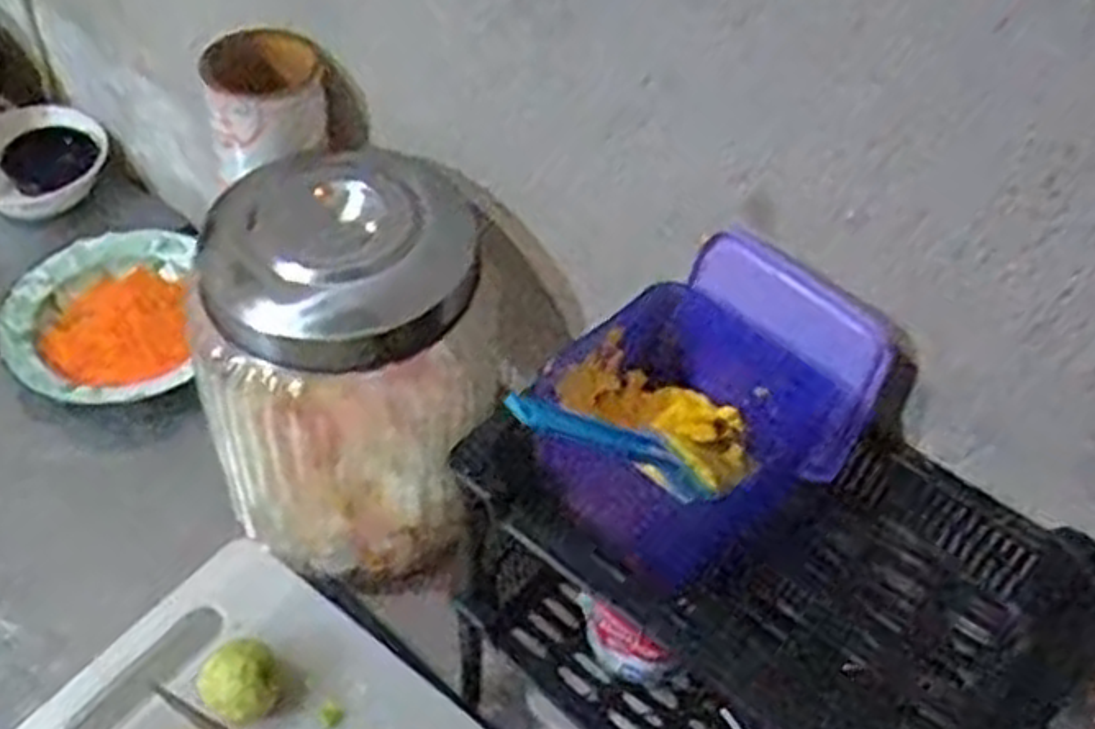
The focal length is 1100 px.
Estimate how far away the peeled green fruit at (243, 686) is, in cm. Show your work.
Edges: (241, 637), (241, 725)
Real size ≈ 6.0 cm
Size in the image = 725 - 637 = 88 px
Distance from the camera = focal length * real size / size in the image = 1100 * 6.0 / 88 = 75.0 cm
